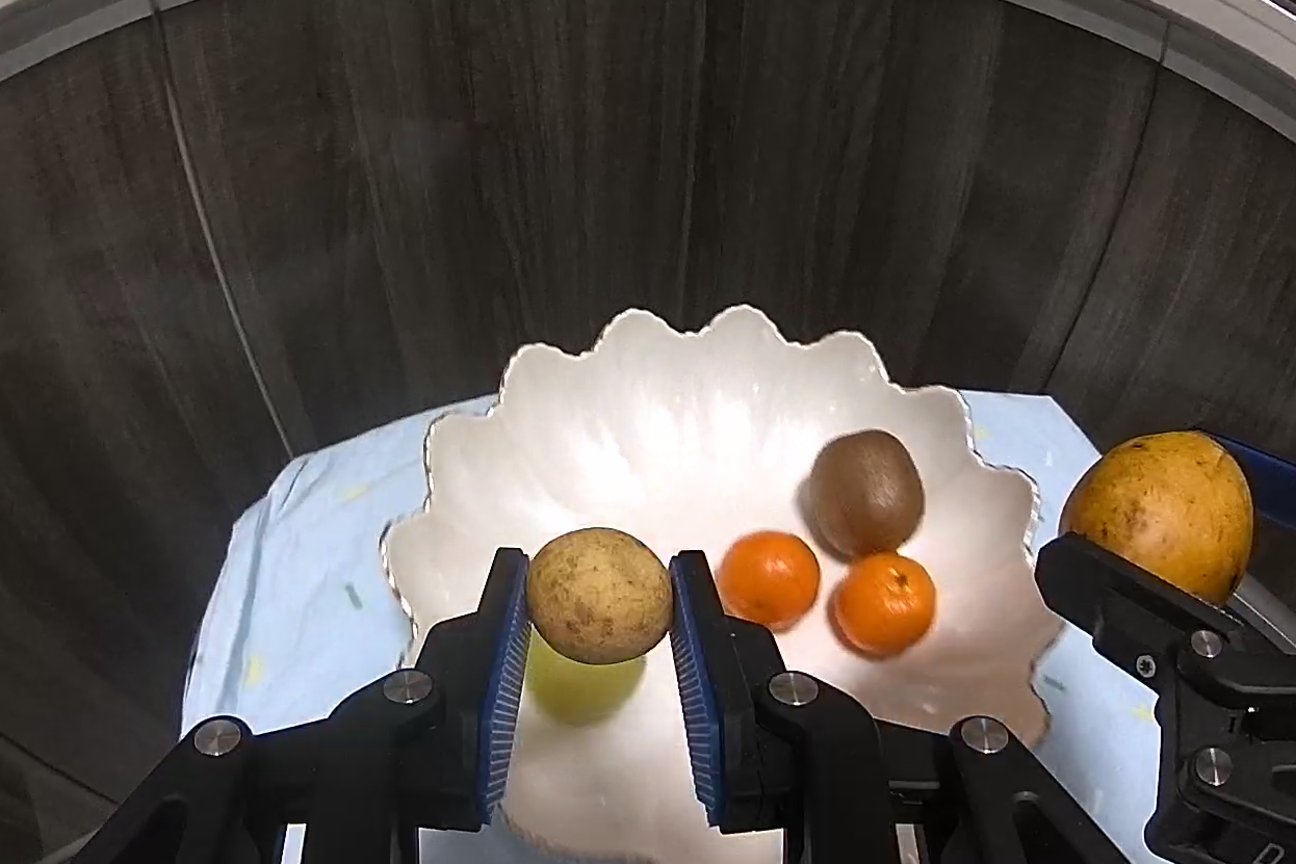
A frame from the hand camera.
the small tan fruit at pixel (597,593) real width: 1.0 inches
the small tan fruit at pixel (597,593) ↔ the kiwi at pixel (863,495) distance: 8.2 inches
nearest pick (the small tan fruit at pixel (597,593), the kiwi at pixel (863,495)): The small tan fruit
